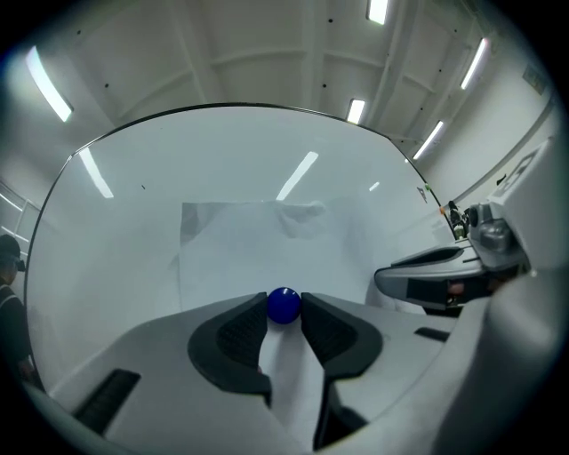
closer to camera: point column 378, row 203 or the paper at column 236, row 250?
paper at column 236, row 250

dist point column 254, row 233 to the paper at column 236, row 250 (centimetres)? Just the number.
2.4

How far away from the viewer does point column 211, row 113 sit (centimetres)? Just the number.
21.9

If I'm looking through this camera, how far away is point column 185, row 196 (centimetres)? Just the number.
12.7

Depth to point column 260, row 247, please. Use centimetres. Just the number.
12.3

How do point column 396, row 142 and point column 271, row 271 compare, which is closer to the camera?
point column 271, row 271

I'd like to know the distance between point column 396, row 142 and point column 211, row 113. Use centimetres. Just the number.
446.5

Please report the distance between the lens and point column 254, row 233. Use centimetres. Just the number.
12.8

